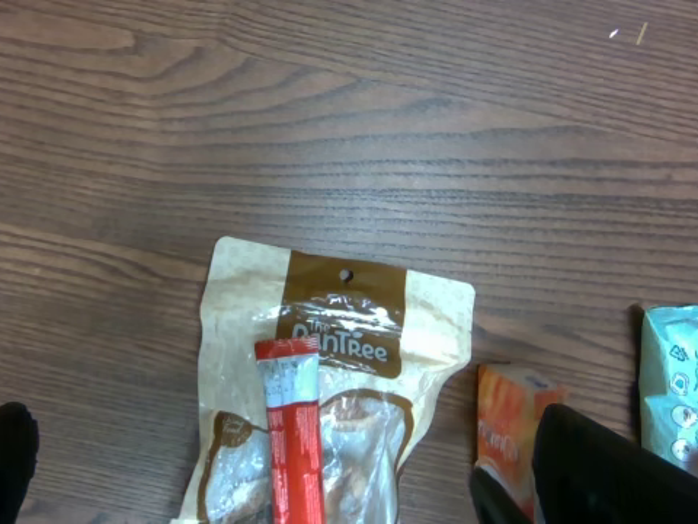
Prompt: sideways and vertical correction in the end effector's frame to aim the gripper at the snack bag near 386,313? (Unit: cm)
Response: 6 cm to the right, then 7 cm down

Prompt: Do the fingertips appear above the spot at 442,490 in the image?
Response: yes

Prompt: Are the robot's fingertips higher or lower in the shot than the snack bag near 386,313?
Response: lower

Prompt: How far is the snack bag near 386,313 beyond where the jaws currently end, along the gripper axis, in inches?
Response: about 6 in

